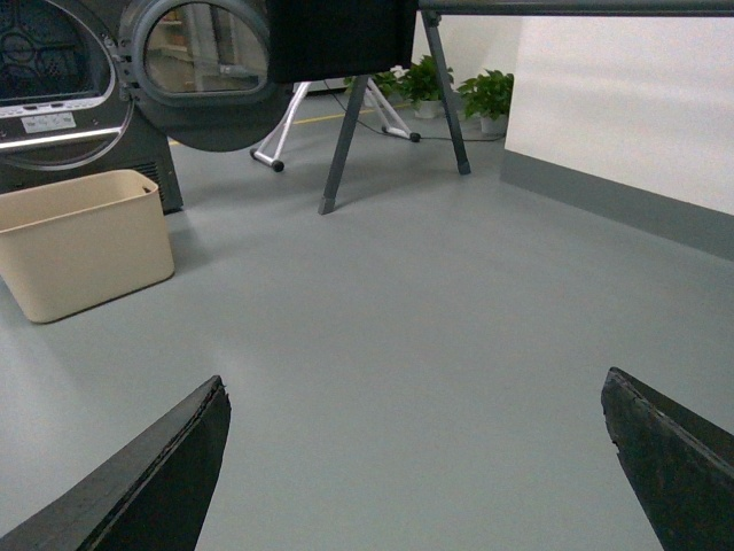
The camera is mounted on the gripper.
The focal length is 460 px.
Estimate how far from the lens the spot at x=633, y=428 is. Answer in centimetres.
~8.8 cm
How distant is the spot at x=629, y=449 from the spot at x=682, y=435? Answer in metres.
~0.016 m
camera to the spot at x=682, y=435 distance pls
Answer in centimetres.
~7.6 cm
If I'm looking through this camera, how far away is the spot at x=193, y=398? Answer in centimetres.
~8.8 cm
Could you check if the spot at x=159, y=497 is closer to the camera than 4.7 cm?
No
